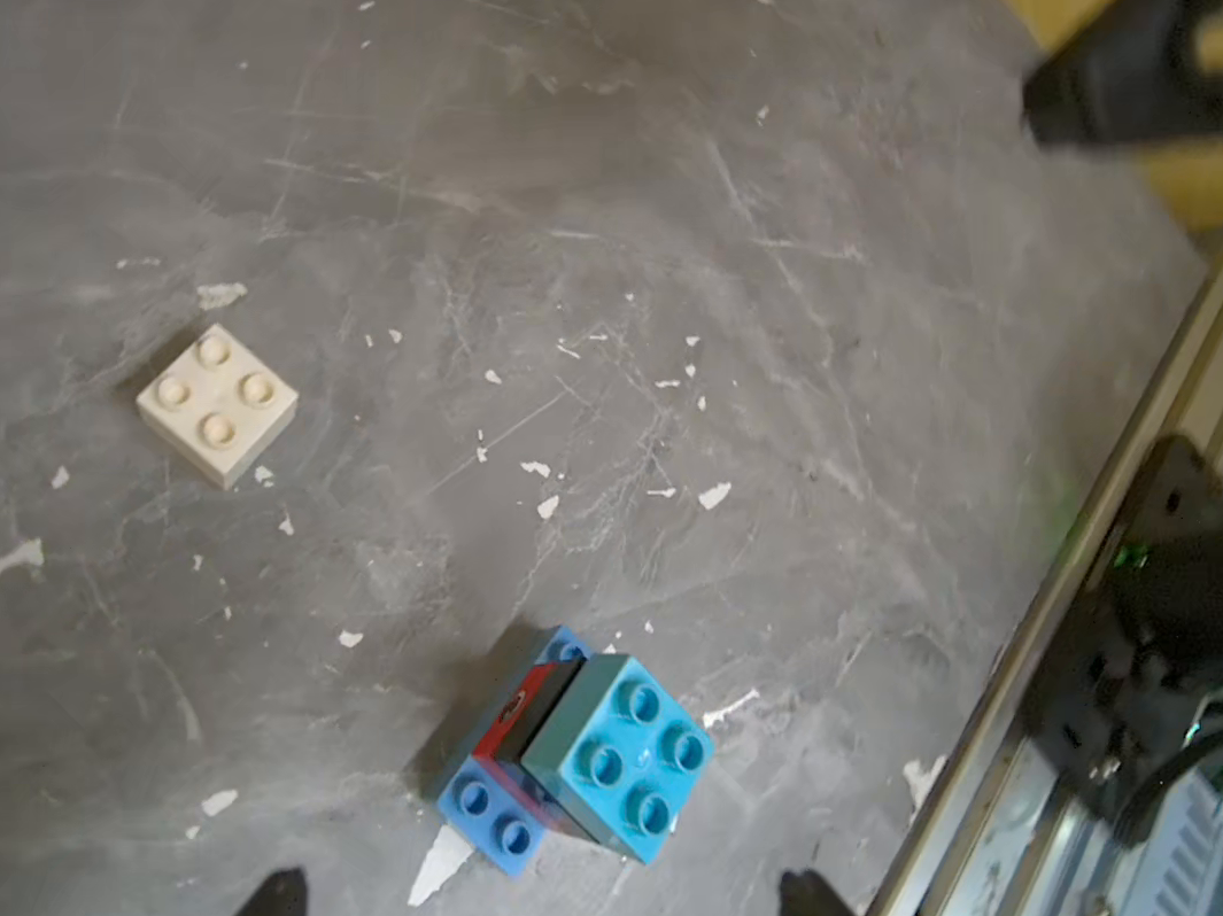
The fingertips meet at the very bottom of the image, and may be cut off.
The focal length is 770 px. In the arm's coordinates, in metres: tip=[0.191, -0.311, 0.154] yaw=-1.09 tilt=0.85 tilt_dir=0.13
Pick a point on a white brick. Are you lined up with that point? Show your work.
White brick: at (215, 402)
Spot straight below the gripper: (351, 818)
Offset right in the image ≈ -0.049 m
Offset up in the image ≈ 0.107 m
Image right, in the arm's axes = (cos(yaw), sin(yaw)) = (cos(-1.09), sin(-1.09)) = (0.462, -0.887)
Image up, in the arm's axes = (-sin(yaw), cos(yaw)) = (0.887, 0.462)
Move = offset right × image right + offset up × image up = -0.049 × (0.462, -0.887) + 0.107 × (0.887, 0.462) = (0.072, 0.093) m
Target = tip + move = (0.191, -0.311) + (0.072, 0.093) = (0.263, -0.218) m
Distance to move = √(0.072² + 0.093²) = 0.118 m
Lined up (within 0.02 m)? 0.118 ≥ 0.02, so no
